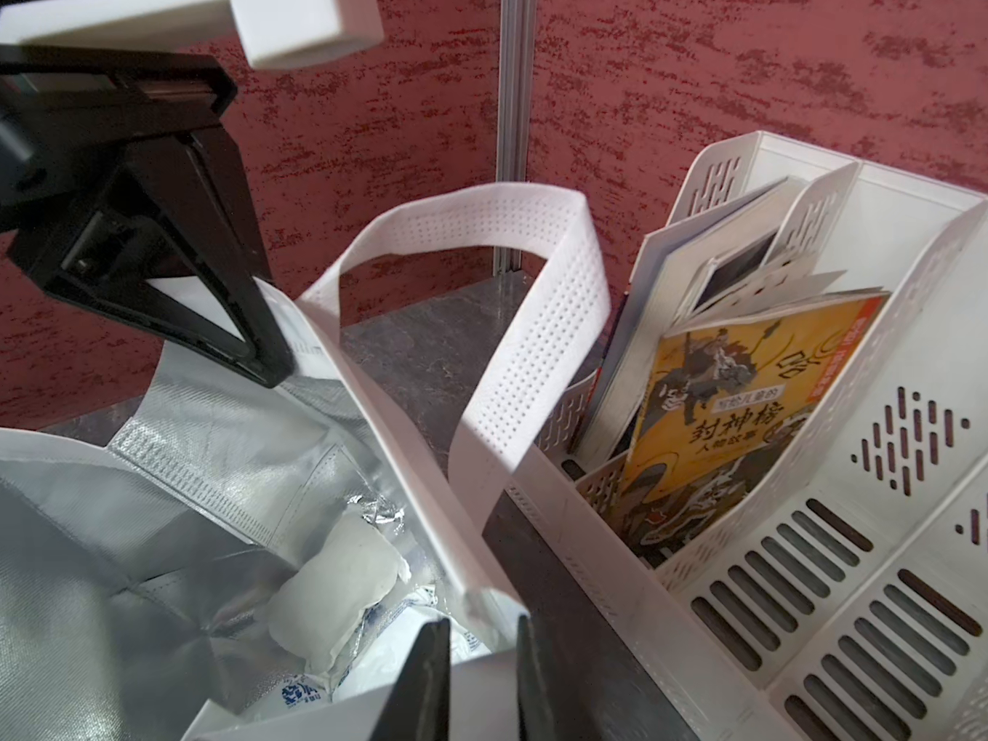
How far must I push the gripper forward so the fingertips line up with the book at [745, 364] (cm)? It's 21 cm.
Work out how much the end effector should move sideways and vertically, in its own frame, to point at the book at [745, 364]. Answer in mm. Shift 165 mm right and 46 mm down.
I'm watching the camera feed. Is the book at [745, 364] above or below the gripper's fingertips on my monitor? The book at [745, 364] appears above the gripper's fingertips in the picture.
